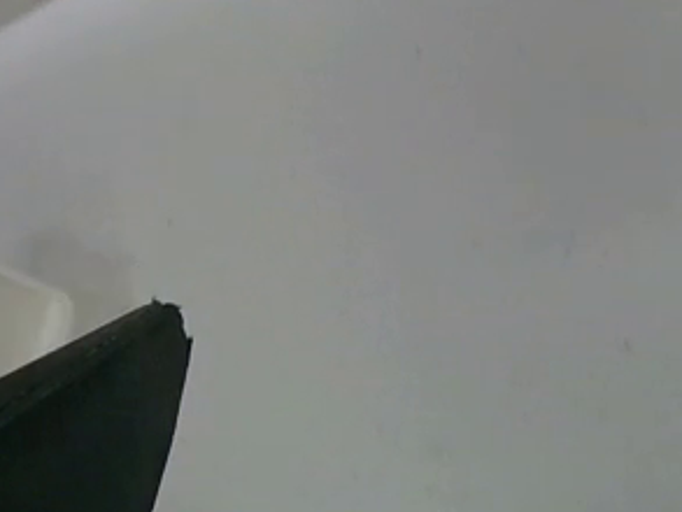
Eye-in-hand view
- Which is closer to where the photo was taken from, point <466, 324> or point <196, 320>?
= point <466, 324>
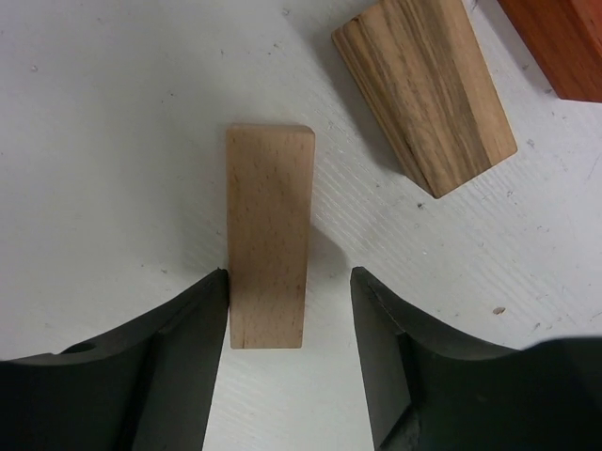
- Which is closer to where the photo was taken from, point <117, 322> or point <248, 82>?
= point <248, 82>
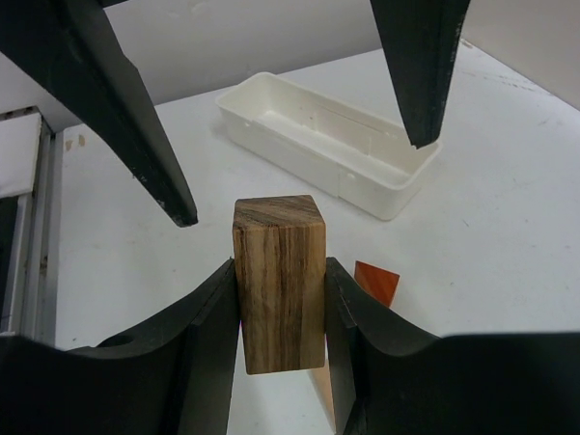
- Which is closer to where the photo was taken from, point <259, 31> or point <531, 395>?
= point <531, 395>
